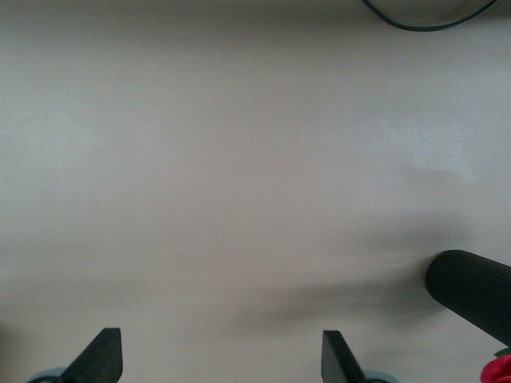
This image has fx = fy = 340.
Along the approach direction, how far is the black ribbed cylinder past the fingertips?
273 millimeters.
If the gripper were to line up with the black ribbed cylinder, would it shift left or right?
Right.
